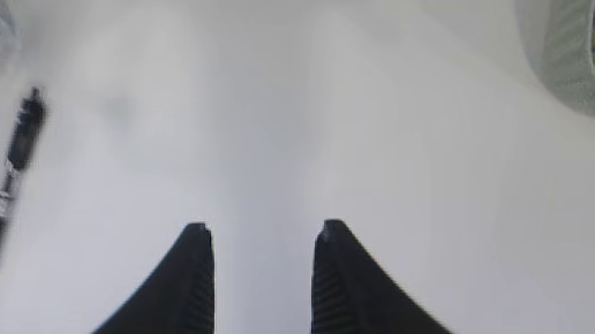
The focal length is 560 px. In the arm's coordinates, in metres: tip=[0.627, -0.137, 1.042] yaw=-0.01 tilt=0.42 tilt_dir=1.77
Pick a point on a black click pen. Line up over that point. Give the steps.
Black click pen: at (32, 113)
Where the gripper would land: (288, 151)
Offset right in the picture: about -0.175 m
Offset up in the picture: about 0.027 m
Picture right, in the arm's axes = (cos(yaw), sin(yaw)) = (cos(-0.01), sin(-0.01)) = (1.000, -0.010)
Picture up, in the arm's axes = (-sin(yaw), cos(yaw)) = (0.010, 1.000)
Move = offset right * picture right + offset up * picture up = -0.175 * (1.000, -0.010) + 0.027 * (0.010, 1.000) = (-0.175, 0.029) m
Goal = tip + move = (0.627, -0.137) + (-0.175, 0.029) = (0.452, -0.108) m
Length of the move = sqrt((-0.175)^2 + 0.029^2) = 0.177 m
Already lined up (within 0.02 m)? 0.177 >= 0.02, so no
